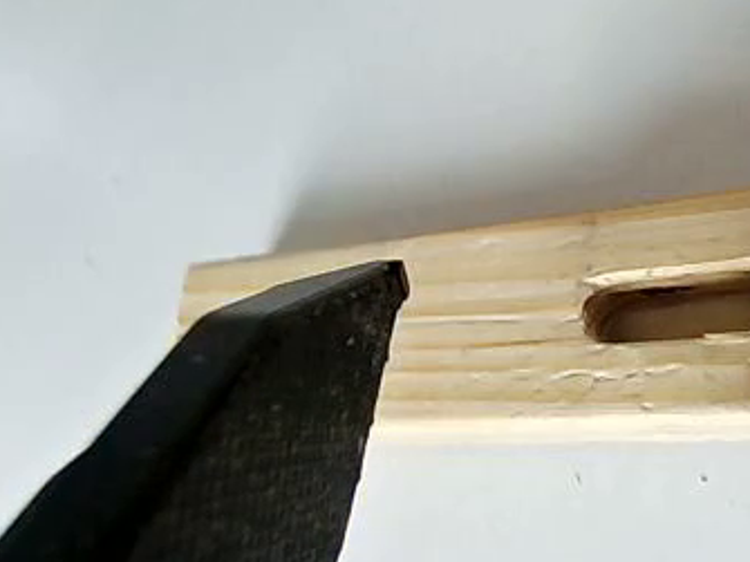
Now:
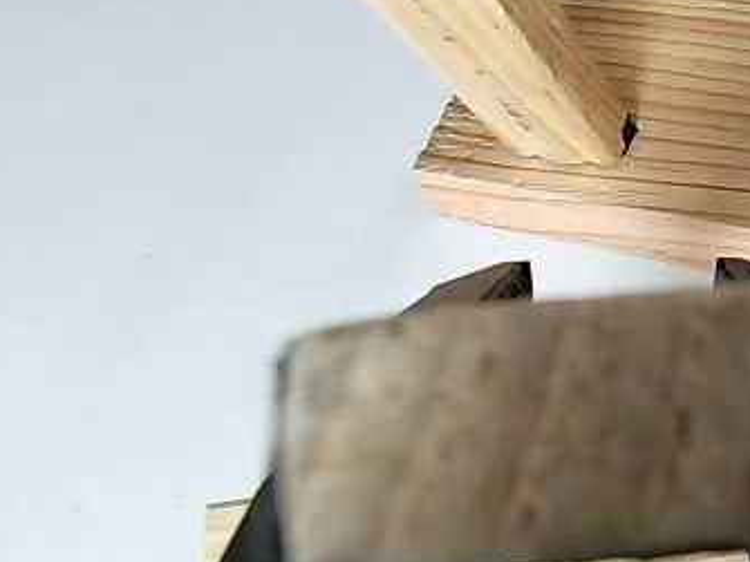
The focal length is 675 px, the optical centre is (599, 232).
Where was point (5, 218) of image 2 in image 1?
out of view
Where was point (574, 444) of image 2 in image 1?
moved
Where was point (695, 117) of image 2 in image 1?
out of view
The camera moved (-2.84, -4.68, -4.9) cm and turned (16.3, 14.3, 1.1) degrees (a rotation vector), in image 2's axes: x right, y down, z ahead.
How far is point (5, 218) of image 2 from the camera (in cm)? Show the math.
In image 1: out of view, so can't triangulate
Depth by eye ~ 28.3 cm
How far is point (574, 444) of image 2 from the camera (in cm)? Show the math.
In image 1: it moved, so can't triangulate
Depth by eye ~ 5.2 cm
